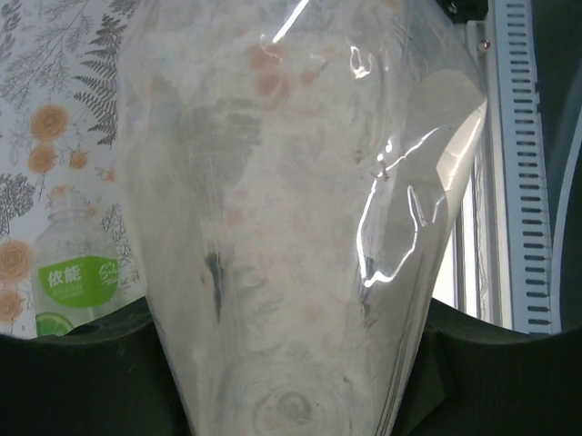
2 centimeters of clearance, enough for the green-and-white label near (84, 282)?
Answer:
no
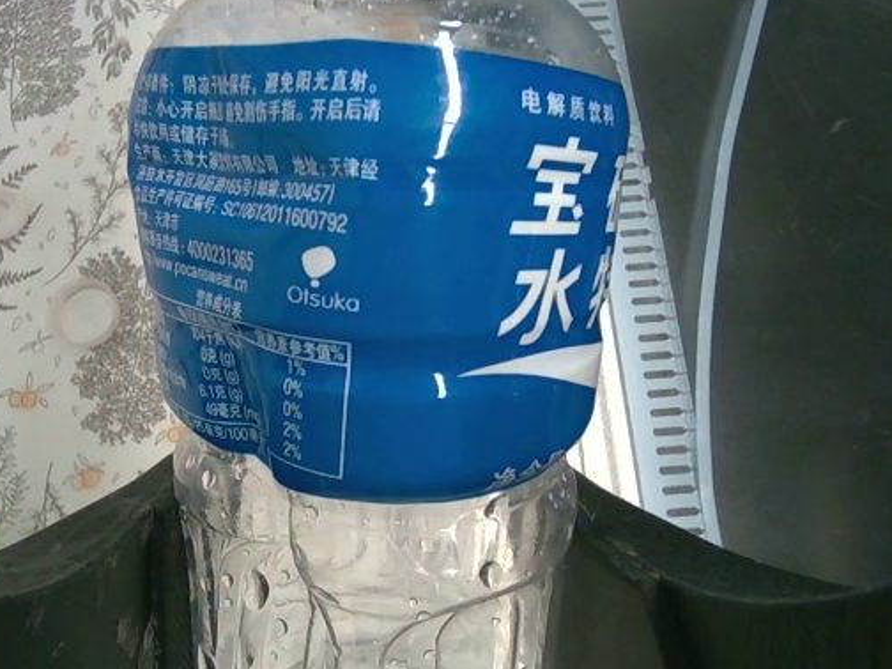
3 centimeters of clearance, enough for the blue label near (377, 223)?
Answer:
no
